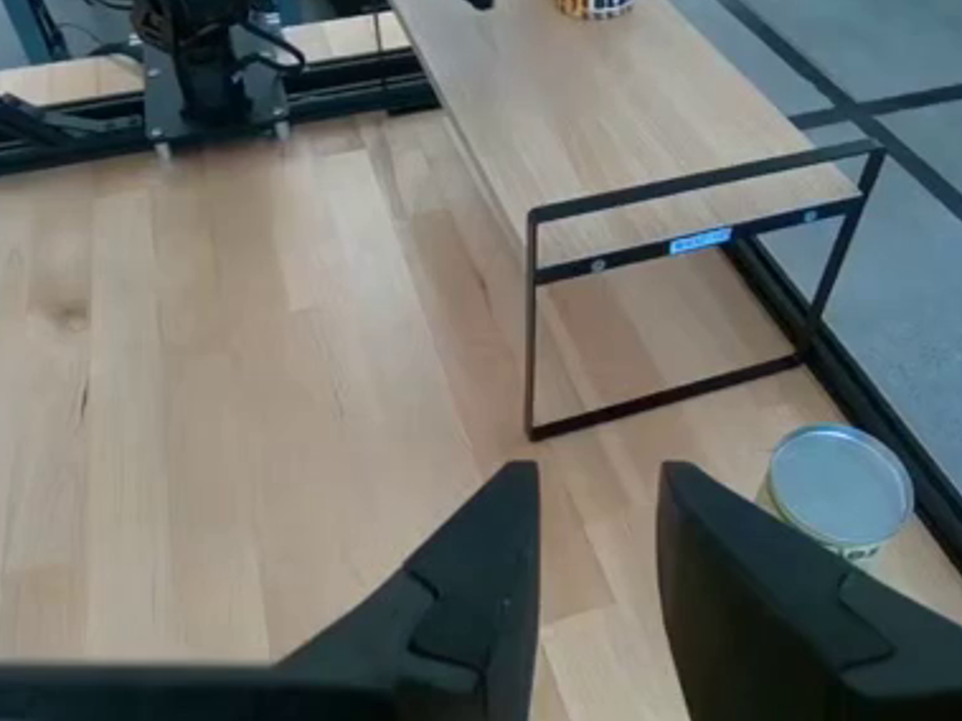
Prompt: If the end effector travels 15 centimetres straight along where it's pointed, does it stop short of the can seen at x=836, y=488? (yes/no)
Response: yes

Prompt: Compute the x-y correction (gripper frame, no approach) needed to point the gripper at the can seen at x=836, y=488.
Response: 14.6 centimetres right, 13.9 centimetres down

